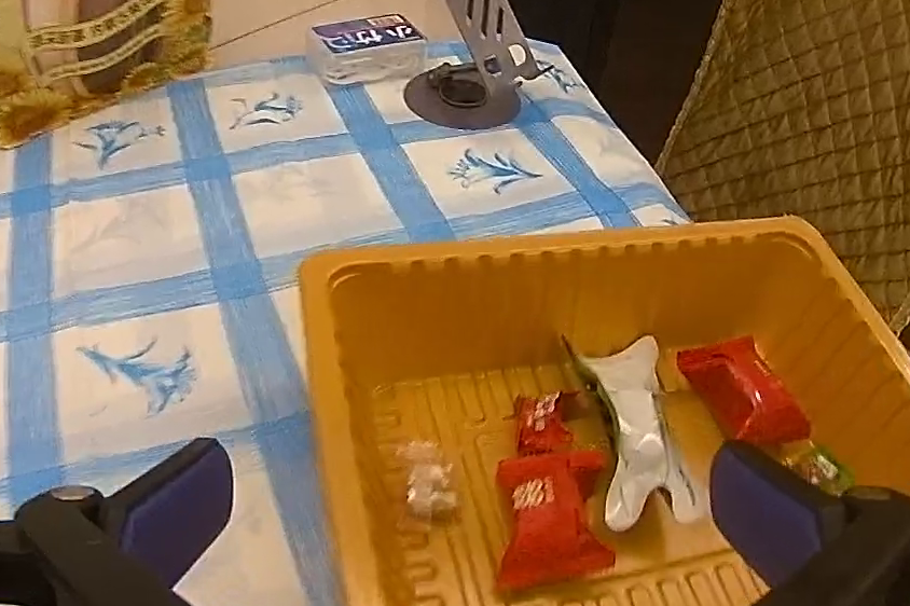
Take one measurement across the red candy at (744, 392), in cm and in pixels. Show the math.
Real size ≈ 3.7 cm
Edges: (713, 415), (773, 372)
Size in the image = √((773 − 713)² + (415 − 372)²) = 74 px
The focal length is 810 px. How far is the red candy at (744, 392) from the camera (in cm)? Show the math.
Depth = focal length × real size ÷ size in the image = 810 × 3.7 ÷ 74 = 40.5 cm
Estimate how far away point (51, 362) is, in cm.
37.2
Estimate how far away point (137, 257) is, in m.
0.437
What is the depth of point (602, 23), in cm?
111.0
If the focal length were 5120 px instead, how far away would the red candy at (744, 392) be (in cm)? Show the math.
Depth = focal length × real size ÷ size in the image = 5120 × 3.7 ÷ 74 = 256.0 cm
